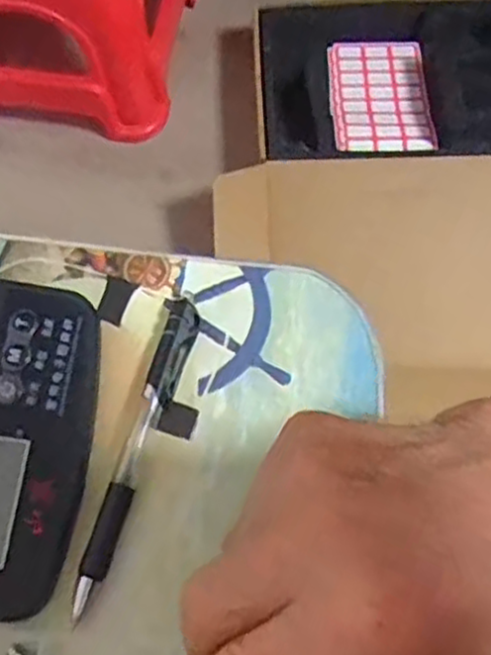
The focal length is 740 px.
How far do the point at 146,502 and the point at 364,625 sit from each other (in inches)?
5.84

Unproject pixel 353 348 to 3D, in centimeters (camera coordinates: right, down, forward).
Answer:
(4.9, 0.9, 33.9)

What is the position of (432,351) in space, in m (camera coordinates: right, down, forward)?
(0.216, 0.026, 0.881)

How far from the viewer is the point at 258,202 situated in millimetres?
862

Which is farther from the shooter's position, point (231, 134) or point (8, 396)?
point (231, 134)

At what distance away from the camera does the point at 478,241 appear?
87.9cm

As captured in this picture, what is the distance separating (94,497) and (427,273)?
652 millimetres

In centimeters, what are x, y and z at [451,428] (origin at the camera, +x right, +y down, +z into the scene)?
(6.5, 3.1, 24.1)

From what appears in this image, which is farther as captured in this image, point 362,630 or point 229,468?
point 229,468

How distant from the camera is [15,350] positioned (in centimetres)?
31.8

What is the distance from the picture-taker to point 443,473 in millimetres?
219

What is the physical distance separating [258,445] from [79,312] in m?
0.098

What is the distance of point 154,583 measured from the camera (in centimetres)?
30.6

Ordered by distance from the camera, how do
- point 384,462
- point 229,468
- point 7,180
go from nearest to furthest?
1. point 384,462
2. point 229,468
3. point 7,180

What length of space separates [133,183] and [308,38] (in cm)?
31.1

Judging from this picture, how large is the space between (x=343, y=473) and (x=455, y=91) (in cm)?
86.8

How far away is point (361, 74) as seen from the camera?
1006 millimetres

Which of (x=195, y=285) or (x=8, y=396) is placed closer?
(x=8, y=396)

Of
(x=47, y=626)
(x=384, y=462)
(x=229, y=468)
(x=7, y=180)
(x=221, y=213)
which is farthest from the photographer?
(x=7, y=180)

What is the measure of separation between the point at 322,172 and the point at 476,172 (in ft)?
0.599

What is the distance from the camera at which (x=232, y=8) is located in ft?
4.450

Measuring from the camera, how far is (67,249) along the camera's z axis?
358 millimetres

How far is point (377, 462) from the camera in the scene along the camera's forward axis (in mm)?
217
